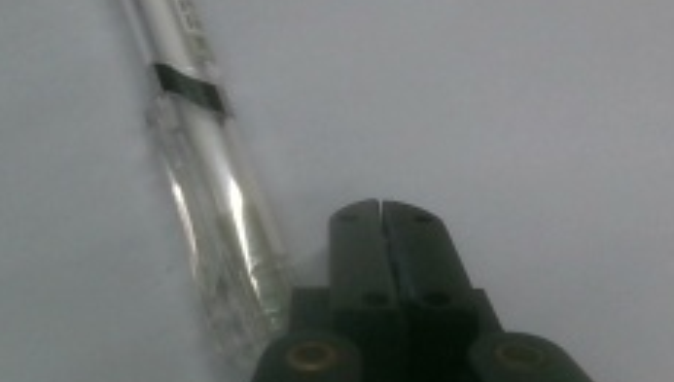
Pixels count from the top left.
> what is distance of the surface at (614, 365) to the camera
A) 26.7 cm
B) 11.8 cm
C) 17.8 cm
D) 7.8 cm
B)
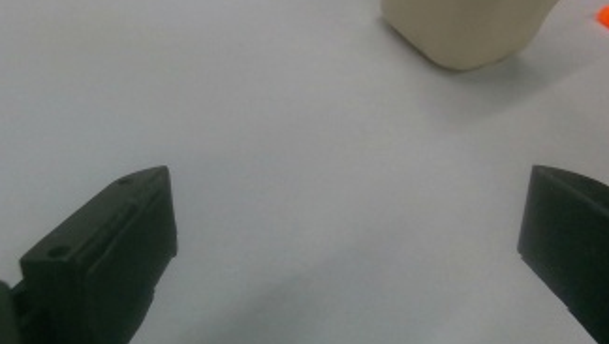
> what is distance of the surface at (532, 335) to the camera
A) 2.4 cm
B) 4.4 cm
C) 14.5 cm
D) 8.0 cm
C)
